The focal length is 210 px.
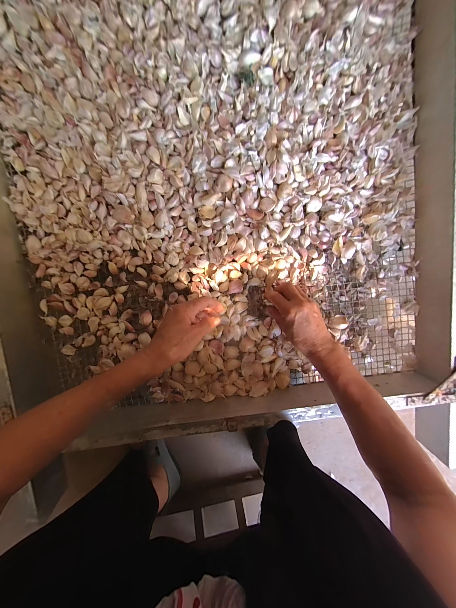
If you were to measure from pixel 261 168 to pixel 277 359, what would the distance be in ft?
1.180

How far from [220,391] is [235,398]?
0.034 metres

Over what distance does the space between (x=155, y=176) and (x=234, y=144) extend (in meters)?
0.154

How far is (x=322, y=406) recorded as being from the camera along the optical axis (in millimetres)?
365

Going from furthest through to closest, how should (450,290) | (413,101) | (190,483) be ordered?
1. (190,483)
2. (413,101)
3. (450,290)

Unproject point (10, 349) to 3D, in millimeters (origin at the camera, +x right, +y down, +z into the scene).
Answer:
(-368, 77, 357)

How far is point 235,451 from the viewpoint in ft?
1.716

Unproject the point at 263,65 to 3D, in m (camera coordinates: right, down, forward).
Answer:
(0.063, -0.420, 0.372)

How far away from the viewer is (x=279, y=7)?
0.372 m

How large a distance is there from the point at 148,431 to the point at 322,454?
0.436 meters

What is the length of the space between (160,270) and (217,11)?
0.456 m

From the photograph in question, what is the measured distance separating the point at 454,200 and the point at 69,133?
658 millimetres

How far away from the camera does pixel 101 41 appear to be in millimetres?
364

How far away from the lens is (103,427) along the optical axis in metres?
0.368

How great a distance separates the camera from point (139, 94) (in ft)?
1.221

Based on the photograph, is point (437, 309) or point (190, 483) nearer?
point (437, 309)

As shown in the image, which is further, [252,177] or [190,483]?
[190,483]

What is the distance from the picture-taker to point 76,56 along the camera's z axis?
1.203 feet

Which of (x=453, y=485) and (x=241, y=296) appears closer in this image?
(x=241, y=296)

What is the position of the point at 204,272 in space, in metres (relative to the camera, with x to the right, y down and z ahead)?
(-0.047, -0.064, 0.423)

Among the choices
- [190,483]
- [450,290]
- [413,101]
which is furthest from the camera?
[190,483]

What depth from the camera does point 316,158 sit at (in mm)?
388

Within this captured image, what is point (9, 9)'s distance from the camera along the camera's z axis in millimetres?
359
